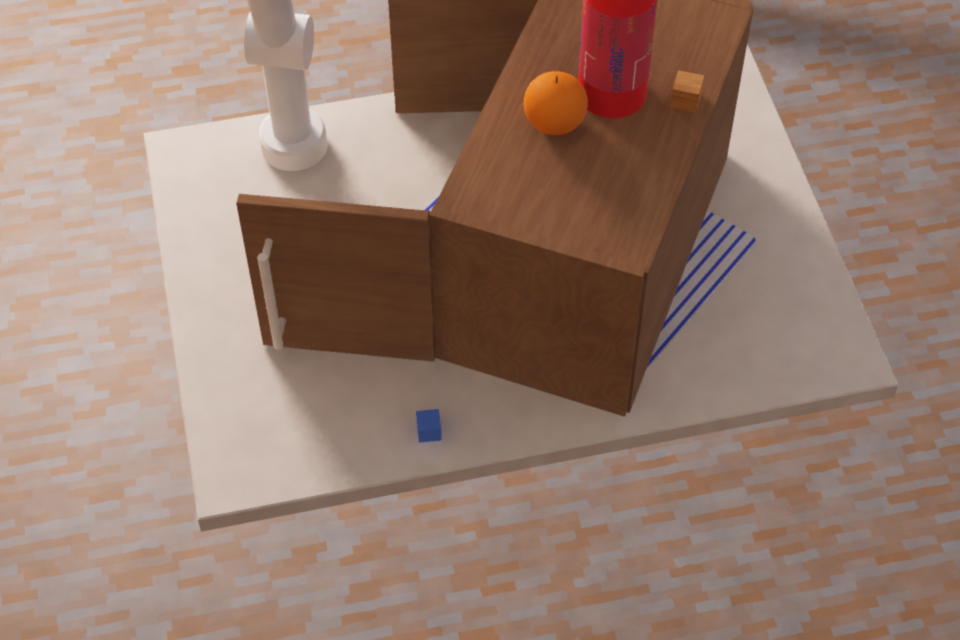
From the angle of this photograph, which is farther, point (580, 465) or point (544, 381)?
point (580, 465)

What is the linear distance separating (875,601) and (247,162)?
1.260 meters

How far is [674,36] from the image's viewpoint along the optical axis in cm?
188.6

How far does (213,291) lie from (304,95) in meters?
0.266

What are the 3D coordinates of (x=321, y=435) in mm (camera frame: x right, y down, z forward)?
(-179, 131, 1888)

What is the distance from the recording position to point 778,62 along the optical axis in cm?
337.2

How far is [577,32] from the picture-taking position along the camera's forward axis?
1.890 meters

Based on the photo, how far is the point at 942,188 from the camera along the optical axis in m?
3.177

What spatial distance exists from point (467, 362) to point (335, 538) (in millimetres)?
897

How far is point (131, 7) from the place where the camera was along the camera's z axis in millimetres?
3470

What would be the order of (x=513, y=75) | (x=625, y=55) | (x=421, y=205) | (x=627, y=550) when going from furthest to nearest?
(x=627, y=550) > (x=421, y=205) > (x=513, y=75) > (x=625, y=55)

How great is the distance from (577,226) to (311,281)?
31.4cm

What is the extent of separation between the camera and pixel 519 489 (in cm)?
279.6

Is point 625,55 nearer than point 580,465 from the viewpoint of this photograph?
Yes

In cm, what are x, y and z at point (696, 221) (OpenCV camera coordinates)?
(25.8, -11.8, 199.4)

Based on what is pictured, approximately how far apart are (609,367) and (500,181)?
24.3 centimetres

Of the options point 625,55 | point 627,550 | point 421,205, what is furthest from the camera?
point 627,550

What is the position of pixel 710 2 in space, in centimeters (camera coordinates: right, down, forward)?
(26.5, -36.5, 191.8)

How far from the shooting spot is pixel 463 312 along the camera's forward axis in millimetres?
1854

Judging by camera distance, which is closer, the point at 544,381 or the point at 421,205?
the point at 544,381

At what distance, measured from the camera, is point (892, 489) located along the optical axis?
9.167 feet

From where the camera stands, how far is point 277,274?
1.840 metres

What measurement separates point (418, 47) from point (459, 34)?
0.055 metres
